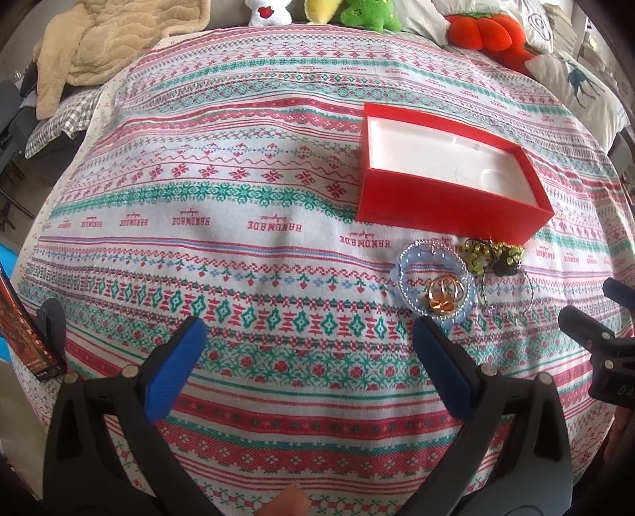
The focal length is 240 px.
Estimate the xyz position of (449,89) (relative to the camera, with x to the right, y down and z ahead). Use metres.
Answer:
(0.243, -0.276, 0.297)

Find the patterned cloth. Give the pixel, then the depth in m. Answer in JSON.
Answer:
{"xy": [237, 222], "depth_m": 0.178}

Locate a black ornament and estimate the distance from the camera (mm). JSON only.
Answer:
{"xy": [492, 258], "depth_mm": 161}

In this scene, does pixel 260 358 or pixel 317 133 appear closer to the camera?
pixel 260 358

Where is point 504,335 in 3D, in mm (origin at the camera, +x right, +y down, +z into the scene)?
(158, 68, 139)

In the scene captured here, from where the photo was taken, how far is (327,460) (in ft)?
0.352

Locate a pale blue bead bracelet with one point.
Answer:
[401,273]

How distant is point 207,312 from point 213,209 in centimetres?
7.9

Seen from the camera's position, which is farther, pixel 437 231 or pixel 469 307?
pixel 437 231

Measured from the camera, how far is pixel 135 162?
0.209 meters

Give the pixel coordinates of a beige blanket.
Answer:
(99, 43)

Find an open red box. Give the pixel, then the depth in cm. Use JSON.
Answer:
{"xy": [448, 202], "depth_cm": 15.3}

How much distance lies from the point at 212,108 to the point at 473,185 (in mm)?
304

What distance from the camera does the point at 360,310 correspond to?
157mm

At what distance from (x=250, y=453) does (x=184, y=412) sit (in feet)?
0.162

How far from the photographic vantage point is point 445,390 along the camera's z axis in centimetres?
6.8

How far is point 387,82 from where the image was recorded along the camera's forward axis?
26.8cm

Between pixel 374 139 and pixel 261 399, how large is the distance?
0.681ft

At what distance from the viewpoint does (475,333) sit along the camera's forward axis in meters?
0.141

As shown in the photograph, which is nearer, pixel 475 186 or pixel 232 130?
pixel 475 186

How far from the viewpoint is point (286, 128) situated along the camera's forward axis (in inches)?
9.14

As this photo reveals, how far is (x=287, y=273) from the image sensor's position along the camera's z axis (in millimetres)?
166

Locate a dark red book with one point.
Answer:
(24, 329)
